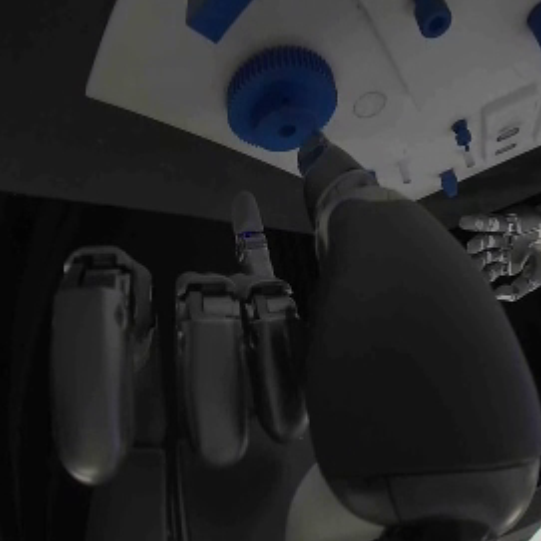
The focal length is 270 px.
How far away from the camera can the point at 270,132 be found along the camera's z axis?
134 mm

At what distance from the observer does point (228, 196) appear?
0.25 metres

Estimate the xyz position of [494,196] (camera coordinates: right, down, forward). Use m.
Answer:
(0.453, -0.117, 0.411)

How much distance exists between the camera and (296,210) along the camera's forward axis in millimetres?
318

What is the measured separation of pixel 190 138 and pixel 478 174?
0.37 m

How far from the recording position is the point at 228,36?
101 mm

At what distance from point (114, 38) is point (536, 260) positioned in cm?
50.9

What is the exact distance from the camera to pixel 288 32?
0.10m

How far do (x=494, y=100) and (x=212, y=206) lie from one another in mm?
271

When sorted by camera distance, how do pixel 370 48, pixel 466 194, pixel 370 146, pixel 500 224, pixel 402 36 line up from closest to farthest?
pixel 402 36, pixel 370 48, pixel 370 146, pixel 500 224, pixel 466 194

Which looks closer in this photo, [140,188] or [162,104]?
[162,104]

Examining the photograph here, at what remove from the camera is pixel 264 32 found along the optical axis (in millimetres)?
101

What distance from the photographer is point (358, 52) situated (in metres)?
0.11

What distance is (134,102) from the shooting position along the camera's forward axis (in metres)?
0.12

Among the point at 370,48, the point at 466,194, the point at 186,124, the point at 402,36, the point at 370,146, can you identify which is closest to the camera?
the point at 402,36

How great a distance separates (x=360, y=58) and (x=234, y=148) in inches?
3.89

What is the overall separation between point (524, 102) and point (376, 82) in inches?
5.59

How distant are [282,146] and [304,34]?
54 millimetres

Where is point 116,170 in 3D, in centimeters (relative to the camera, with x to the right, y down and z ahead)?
(-11.6, -5.7, 17.8)

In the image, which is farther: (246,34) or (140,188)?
(140,188)

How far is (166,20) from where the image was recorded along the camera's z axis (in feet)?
0.29

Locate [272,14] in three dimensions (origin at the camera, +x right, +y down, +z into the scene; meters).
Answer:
(-0.002, -0.086, 0.093)

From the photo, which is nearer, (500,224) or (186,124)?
(186,124)
